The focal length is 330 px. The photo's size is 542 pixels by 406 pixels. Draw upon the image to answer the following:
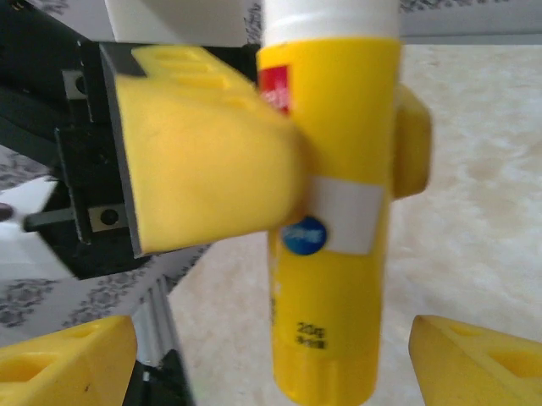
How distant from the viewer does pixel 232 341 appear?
51.2 cm

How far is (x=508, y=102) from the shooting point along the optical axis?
0.431m

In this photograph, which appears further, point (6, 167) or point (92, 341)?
point (6, 167)

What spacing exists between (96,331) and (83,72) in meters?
0.075

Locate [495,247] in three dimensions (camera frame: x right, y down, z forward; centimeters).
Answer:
(23.6, 4.3, 34.6)

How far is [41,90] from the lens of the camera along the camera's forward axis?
0.507 ft

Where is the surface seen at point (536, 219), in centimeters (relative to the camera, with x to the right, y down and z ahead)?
(27.1, 1.3, 33.6)

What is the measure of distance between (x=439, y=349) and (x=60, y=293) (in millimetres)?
786

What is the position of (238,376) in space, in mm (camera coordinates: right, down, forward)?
(-46, 240, 467)

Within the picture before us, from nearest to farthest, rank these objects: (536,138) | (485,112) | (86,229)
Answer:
(86,229), (536,138), (485,112)

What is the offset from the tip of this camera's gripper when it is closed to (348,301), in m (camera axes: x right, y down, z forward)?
(0.014, -0.018, -0.031)

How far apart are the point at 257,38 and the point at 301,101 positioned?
672 mm

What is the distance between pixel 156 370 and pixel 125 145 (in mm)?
547

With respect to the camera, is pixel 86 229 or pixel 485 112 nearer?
pixel 86 229

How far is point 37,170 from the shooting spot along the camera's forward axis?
56.3 centimetres

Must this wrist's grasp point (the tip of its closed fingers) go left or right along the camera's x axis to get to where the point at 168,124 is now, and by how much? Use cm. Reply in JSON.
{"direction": "left", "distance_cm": 1.8}

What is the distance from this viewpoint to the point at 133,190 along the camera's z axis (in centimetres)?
6.3

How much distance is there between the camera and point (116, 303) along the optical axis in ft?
2.441

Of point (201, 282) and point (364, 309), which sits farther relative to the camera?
point (201, 282)

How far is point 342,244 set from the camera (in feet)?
0.191

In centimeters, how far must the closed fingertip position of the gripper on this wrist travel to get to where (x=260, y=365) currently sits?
40.6

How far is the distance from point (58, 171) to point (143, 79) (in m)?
0.163

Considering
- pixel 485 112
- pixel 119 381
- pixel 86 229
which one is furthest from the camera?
pixel 485 112

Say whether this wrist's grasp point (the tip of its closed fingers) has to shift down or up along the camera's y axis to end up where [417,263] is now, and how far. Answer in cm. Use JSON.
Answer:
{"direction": "down", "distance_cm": 3.2}

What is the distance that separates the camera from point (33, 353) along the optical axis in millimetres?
70

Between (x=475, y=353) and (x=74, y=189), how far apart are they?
122 millimetres

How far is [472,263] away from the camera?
0.352 metres
